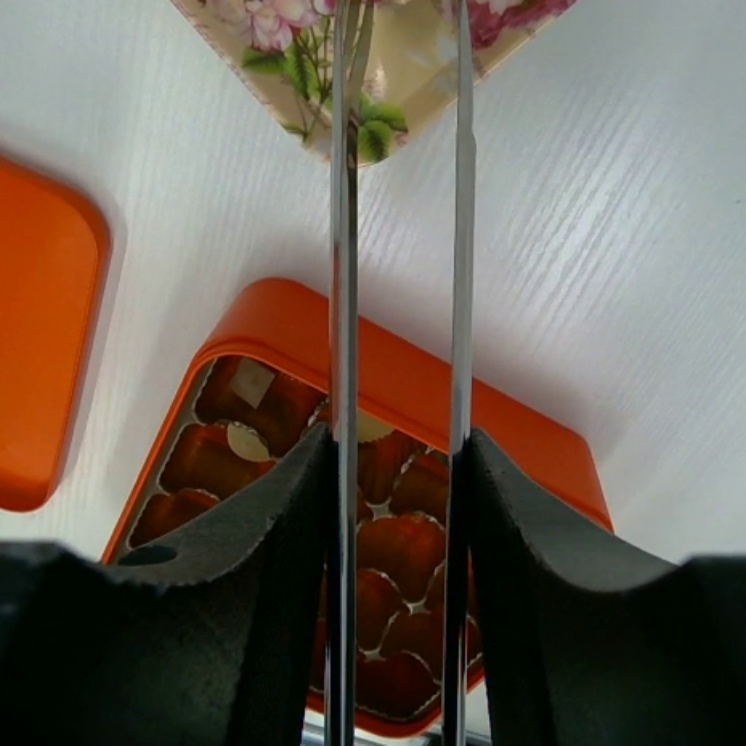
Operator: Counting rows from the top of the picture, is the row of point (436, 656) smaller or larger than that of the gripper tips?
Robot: Larger.
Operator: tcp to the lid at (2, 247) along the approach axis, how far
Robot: 12.1 cm.
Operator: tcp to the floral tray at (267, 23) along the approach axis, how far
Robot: 14.1 cm.
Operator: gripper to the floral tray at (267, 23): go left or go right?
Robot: Left.
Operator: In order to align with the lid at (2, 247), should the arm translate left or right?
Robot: Left.
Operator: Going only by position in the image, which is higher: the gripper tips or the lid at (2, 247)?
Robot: The lid at (2, 247).
